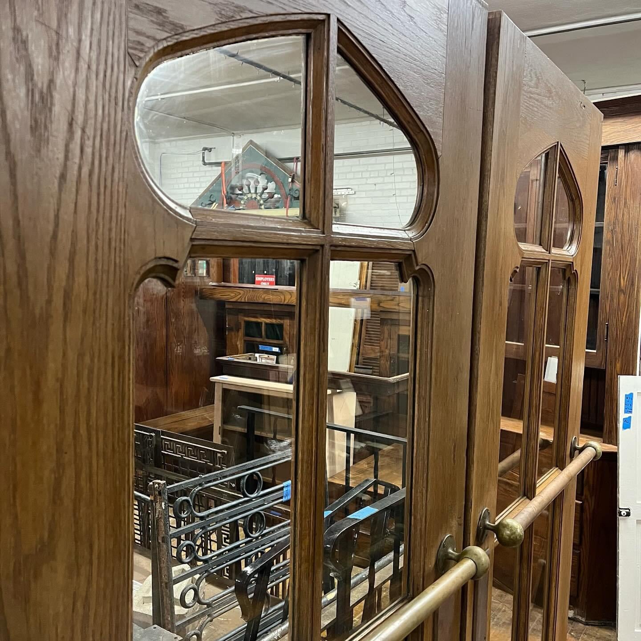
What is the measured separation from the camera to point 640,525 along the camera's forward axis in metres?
2.21

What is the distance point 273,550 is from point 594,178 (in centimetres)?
103

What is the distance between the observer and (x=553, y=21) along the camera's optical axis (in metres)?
2.26

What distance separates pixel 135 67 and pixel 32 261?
0.46 feet

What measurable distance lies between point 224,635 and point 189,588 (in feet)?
0.18

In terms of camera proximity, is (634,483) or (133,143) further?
(634,483)

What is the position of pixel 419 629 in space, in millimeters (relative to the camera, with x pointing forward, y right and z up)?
(775, 128, -398)

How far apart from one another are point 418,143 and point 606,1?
190 centimetres

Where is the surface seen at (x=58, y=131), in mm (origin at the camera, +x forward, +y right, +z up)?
(344, -150, 108)

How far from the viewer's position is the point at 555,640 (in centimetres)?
130

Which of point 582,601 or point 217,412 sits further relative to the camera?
point 582,601

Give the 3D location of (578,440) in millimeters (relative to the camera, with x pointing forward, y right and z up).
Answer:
(1311, 561, -261)

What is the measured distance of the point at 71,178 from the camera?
1.17 feet

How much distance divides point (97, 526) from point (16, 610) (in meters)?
0.06

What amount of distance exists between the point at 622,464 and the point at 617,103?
1436 mm

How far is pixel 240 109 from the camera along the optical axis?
472mm

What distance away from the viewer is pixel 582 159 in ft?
3.75

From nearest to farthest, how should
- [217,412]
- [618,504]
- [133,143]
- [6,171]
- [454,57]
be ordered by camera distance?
[6,171] → [133,143] → [217,412] → [454,57] → [618,504]

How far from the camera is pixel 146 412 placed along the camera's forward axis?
45 cm

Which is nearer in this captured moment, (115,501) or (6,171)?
(6,171)

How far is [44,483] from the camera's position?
36 cm

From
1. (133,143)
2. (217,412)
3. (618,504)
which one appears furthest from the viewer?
(618,504)

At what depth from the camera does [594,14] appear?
2186 mm
